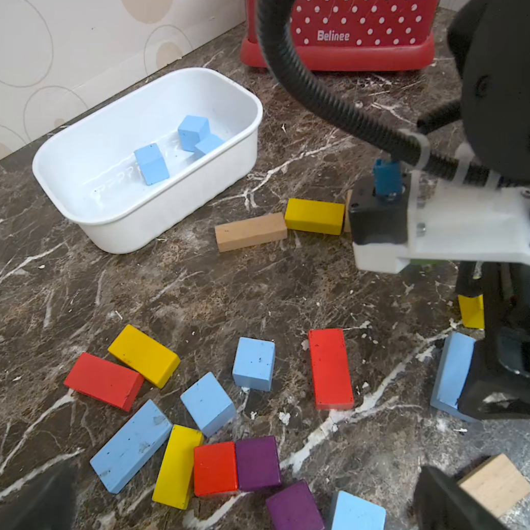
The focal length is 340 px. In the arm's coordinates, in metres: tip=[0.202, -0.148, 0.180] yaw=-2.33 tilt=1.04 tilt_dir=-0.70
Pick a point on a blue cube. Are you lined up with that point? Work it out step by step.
Blue cube: pixel (257, 351)
Where the gripper would land, going straight down: (270, 506)
Error right in the picture ≈ -0.006 m
Error up in the picture ≈ 0.101 m
Picture right, in the arm's axes = (cos(yaw), sin(yaw)) = (cos(-2.33), sin(-2.33)) = (-0.688, -0.725)
Picture up, in the arm's axes = (-sin(yaw), cos(yaw)) = (0.725, -0.688)
Move = error right * picture right + error up * picture up = -0.006 * (-0.688, -0.725) + 0.101 * (0.725, -0.688) = (0.077, -0.065) m
Target = tip + move = (0.202, -0.148) + (0.077, -0.065) = (0.279, -0.213) m
Distance to move = sqrt(0.077^2 + (-0.065)^2) = 0.101 m
Lined up (within 0.02 m)? 0.101 >= 0.02, so no
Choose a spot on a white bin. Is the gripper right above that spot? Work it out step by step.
White bin: pixel (84, 165)
Where the gripper would land, going straight down: (270, 506)
Error right in the picture ≈ -0.215 m
Error up in the picture ≈ 0.342 m
Picture right, in the arm's axes = (cos(yaw), sin(yaw)) = (cos(-2.33), sin(-2.33)) = (-0.688, -0.725)
Picture up, in the arm's axes = (-sin(yaw), cos(yaw)) = (0.725, -0.688)
Move = error right * picture right + error up * picture up = -0.215 * (-0.688, -0.725) + 0.342 * (0.725, -0.688) = (0.396, -0.079) m
Target = tip + move = (0.202, -0.148) + (0.396, -0.079) = (0.598, -0.227) m
Distance to move = sqrt(0.396^2 + (-0.079)^2) = 0.404 m
Lined up (within 0.02 m)? 0.404 >= 0.02, so no
